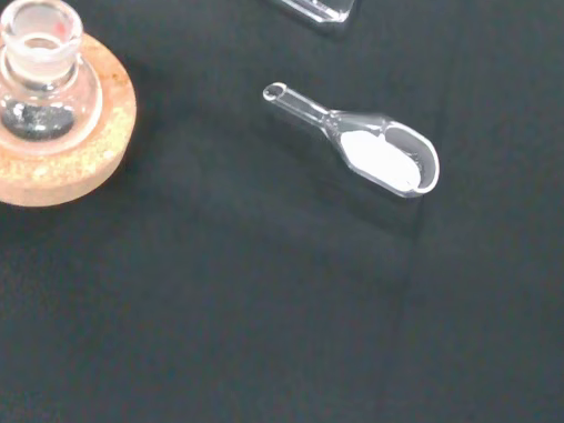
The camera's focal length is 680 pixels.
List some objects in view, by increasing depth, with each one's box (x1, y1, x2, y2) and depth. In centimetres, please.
white powder: [341, 131, 421, 192], 37.3 cm
glass weighing scoop: [263, 82, 440, 198], 37.5 cm

